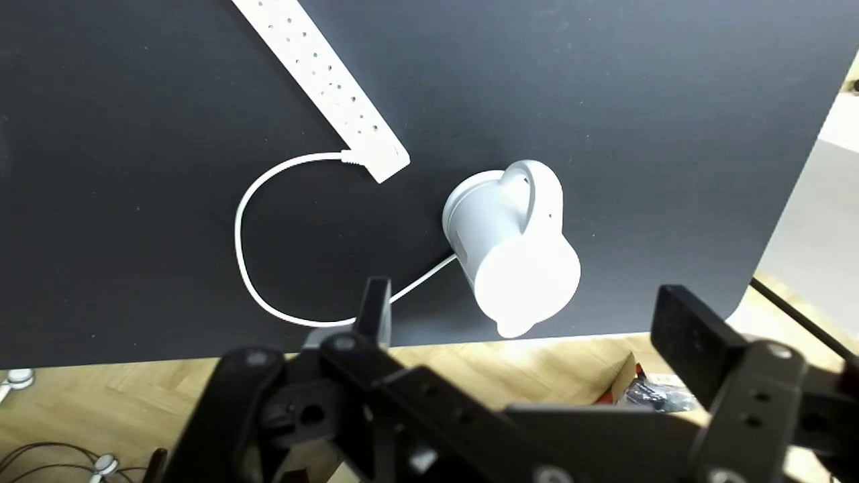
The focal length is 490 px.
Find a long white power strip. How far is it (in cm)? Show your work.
Location: (278, 19)
Edge pixels: (306, 93), (343, 64)
Size in pixels = sqrt((343 - 306)**2 + (93 - 64)**2) = 47 px
Actual size ~ 5.4 cm
Distance = focal length * actual size / size in pixels = 490 * 5.4 / 47 = 56.3 cm
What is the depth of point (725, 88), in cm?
66.4
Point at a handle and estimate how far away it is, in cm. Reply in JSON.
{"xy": [544, 217], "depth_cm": 51.4}
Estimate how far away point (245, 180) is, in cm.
62.4
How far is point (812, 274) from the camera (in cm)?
137.1
